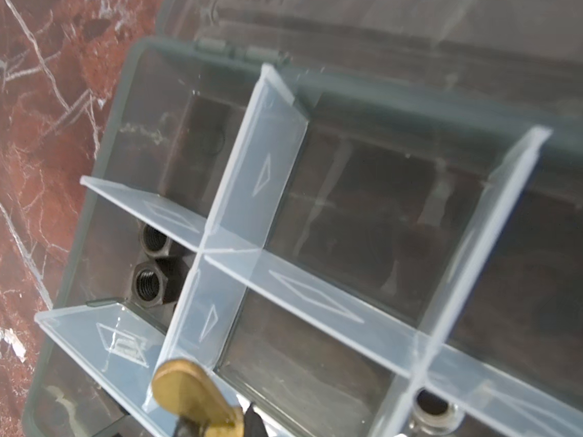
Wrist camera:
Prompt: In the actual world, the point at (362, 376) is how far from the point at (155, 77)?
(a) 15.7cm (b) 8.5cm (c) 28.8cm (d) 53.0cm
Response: (a)

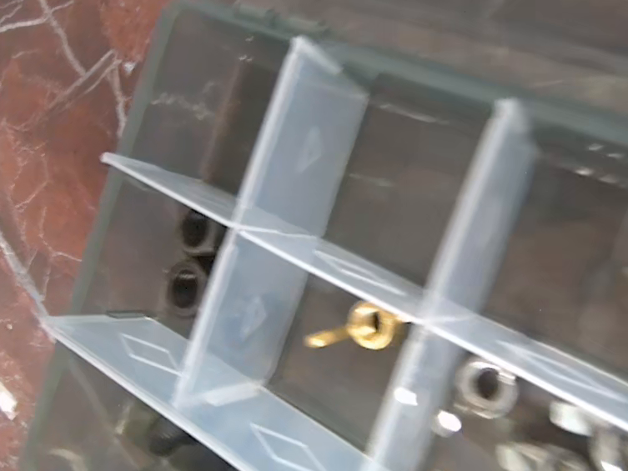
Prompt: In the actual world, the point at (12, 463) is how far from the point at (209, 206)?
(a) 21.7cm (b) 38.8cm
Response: (a)

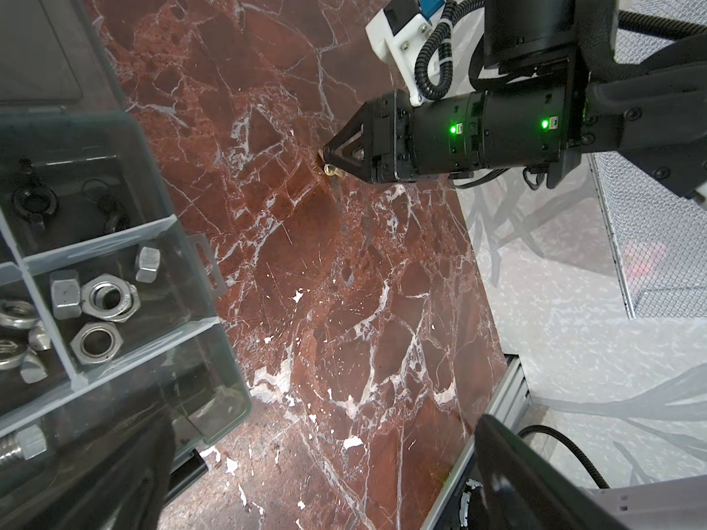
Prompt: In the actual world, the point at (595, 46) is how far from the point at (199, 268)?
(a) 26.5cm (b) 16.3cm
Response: (a)

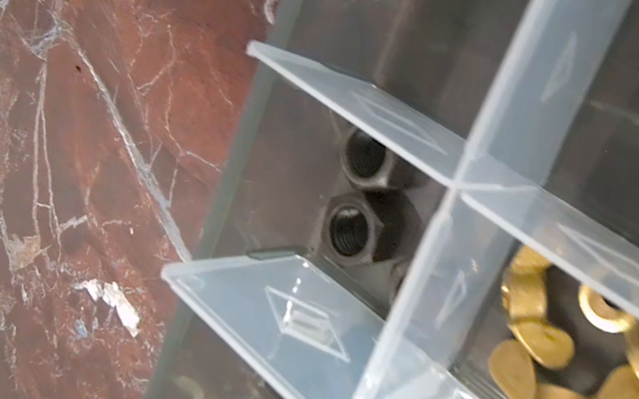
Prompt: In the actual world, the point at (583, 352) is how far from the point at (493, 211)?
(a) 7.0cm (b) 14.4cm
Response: (a)

